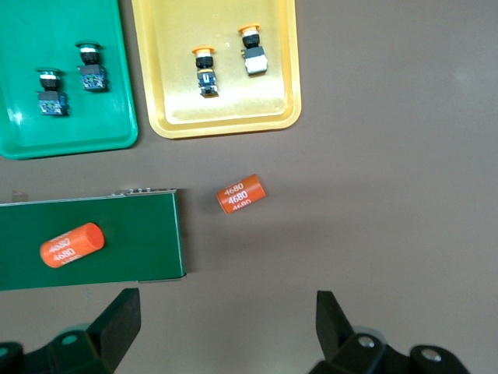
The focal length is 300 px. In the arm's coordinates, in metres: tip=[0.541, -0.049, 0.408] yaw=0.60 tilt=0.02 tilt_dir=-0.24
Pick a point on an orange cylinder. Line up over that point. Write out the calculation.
Orange cylinder: pixel (85, 239)
Where the gripper would land: (239, 194)
Gap right in the picture ≈ -0.250 m
Gap up in the picture ≈ -0.062 m
Picture right, in the arm's axes = (cos(yaw), sin(yaw)) = (cos(0.60), sin(0.60)) = (0.825, 0.565)
Picture up, in the arm's axes = (-sin(yaw), cos(yaw)) = (-0.565, 0.825)
Move = gap right · picture right + gap up · picture up = -0.250 · (0.825, 0.565) + (-0.062) · (-0.565, 0.825) = (-0.171, -0.192) m
Target = tip + move = (0.541, -0.049) + (-0.171, -0.192) = (0.370, -0.241) m
Distance to move = √((-0.171)² + (-0.192)²) = 0.257 m
Lined up before moving (within 0.02 m)? 0.257 ≥ 0.02, so no
